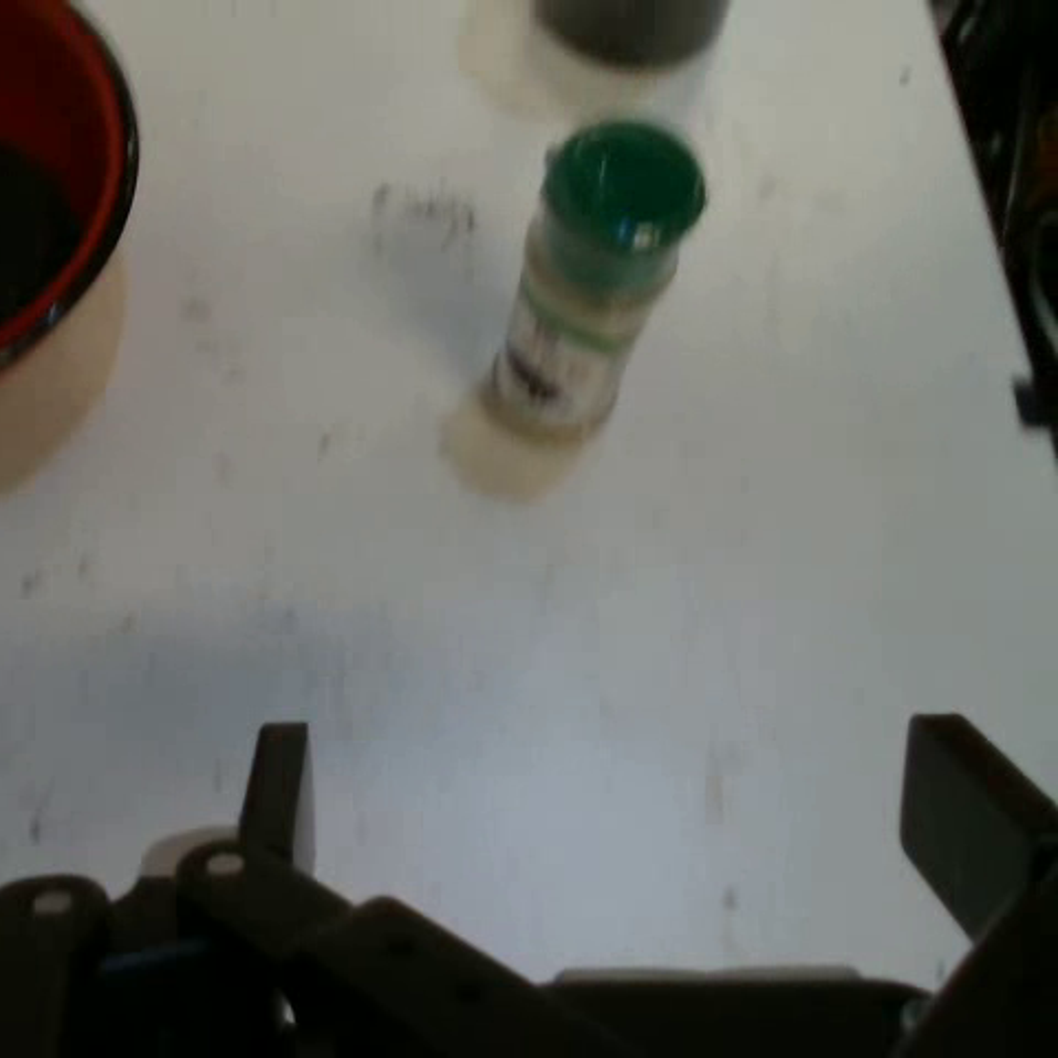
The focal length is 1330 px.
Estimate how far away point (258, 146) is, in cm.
44.3
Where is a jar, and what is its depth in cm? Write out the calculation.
Location: (624, 186)
Edge pixels: (524, 260), (658, 299)
Apparent span = sqrt((658 - 524)**2 + (299 - 260)**2) = 140 px
Actual span ~ 3.5 cm
Distance = focal length * actual span / apparent span = 1330 * 3.5 / 140 = 33.2 cm
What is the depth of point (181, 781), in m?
0.358
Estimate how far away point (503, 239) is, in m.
0.430
